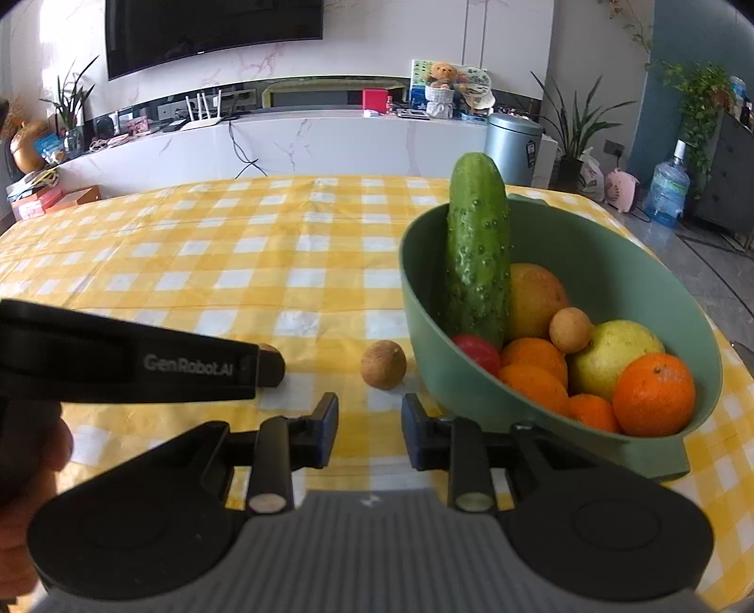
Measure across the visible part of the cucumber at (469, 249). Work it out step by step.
True span ≈ 3.5 cm
Opposite edges: (445, 249), (510, 251)
Span in pixels = √((510 − 445)² + (251 − 249)²) = 65 px
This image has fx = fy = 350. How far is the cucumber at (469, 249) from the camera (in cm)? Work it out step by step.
Distance from the camera = focal length × true span / span in pixels = 350 × 3.5 / 65 = 18.8 cm
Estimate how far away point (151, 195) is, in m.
0.43
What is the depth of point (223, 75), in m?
1.38
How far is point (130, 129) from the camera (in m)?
1.48
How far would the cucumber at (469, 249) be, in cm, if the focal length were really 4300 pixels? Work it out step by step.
Distance from the camera = focal length × true span / span in pixels = 4300 × 3.5 / 65 = 231.5 cm
